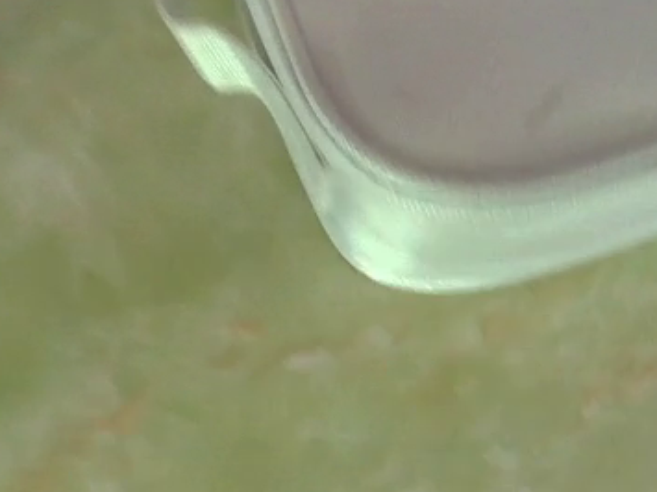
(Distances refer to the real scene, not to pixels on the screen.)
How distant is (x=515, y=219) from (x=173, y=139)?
0.137m

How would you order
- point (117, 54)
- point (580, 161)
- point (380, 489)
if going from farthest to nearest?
point (117, 54)
point (380, 489)
point (580, 161)

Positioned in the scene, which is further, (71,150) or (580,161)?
(71,150)

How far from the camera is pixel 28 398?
0.228 meters

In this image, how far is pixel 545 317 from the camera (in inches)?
9.45

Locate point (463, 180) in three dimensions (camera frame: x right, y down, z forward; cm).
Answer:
(2.9, -1.4, 15.4)

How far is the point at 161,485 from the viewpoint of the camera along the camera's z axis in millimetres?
222

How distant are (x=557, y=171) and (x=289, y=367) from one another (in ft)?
0.373

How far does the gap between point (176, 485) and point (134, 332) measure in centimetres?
4.9

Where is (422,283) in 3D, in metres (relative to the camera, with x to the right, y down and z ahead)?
(0.030, 0.012, 0.229)

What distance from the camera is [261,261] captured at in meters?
0.243

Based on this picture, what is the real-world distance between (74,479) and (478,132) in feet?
0.522

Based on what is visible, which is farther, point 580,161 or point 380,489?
point 380,489

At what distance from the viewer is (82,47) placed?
0.265 meters

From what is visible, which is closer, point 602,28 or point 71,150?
point 602,28

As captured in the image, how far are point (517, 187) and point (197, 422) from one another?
12.8 centimetres

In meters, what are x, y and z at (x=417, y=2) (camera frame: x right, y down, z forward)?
(0.021, -0.058, 0.167)

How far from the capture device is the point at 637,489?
0.225 m

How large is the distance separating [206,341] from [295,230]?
1.85 inches

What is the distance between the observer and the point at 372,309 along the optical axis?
239 millimetres

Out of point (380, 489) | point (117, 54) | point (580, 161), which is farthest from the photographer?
point (117, 54)

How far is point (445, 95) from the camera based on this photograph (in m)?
0.159

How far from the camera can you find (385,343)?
236 millimetres
